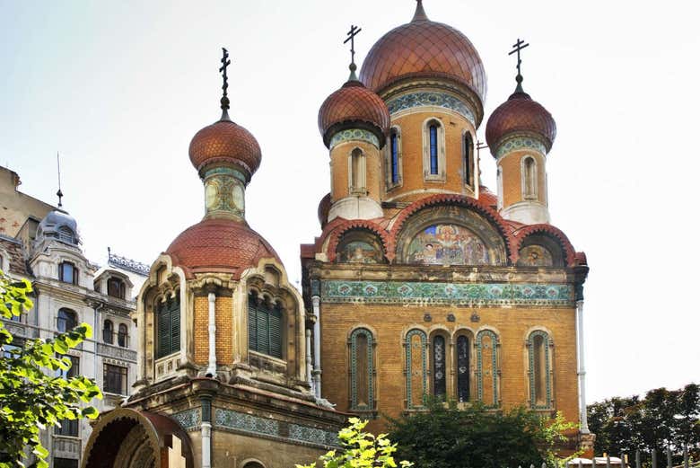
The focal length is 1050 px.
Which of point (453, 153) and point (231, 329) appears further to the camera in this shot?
point (453, 153)

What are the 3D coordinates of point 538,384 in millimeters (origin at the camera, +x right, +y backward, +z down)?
(4000, -22234, 3174)

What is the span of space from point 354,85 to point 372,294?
5551mm

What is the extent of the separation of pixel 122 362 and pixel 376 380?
1170cm

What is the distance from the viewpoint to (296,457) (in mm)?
17547

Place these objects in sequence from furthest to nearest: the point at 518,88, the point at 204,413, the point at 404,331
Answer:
the point at 518,88
the point at 404,331
the point at 204,413

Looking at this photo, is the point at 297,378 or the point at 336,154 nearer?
the point at 297,378

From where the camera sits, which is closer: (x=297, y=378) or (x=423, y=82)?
(x=297, y=378)

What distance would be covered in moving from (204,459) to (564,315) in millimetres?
9526

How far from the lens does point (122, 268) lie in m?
35.5

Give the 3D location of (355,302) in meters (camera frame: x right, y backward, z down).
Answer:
(0.12, -22.25, 1.45)

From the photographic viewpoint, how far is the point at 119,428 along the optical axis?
682 inches

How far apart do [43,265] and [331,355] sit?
11.7 metres

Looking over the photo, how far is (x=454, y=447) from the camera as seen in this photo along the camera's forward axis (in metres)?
18.8

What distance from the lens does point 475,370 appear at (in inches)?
872

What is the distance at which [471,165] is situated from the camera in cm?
2592

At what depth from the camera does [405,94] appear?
26.0 metres

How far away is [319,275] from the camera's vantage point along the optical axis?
22203 millimetres

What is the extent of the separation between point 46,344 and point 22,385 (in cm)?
42

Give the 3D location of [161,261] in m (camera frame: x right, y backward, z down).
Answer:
(-3.37, -18.81, 0.50)

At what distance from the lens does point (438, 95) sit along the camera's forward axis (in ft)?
84.6

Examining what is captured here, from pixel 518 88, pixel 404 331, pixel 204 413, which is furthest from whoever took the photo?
pixel 518 88

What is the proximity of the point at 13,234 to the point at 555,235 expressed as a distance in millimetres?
16715
